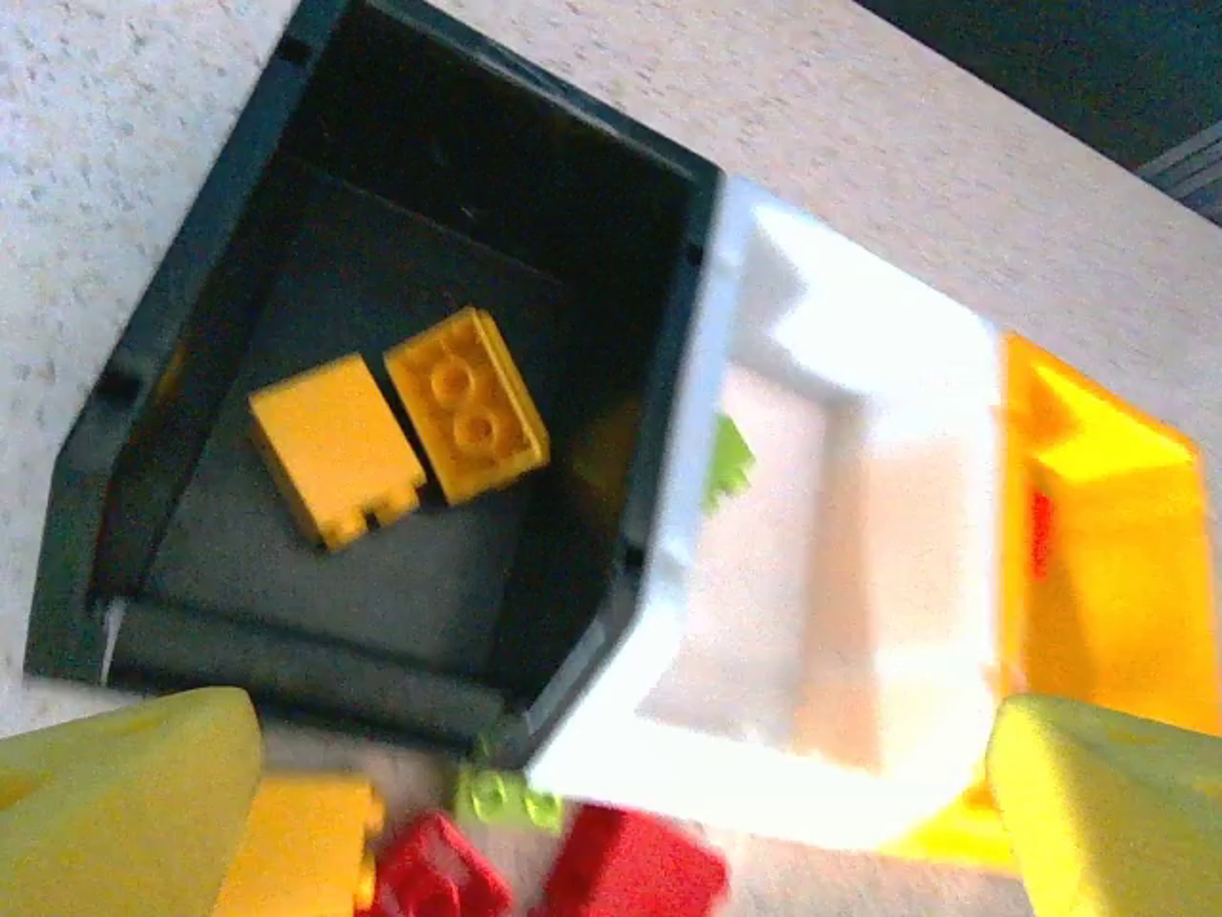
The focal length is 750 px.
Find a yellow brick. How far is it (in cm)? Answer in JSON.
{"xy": [455, 377], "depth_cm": 22.6}
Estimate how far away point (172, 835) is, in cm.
7.7
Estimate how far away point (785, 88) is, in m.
0.37
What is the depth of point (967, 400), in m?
0.26
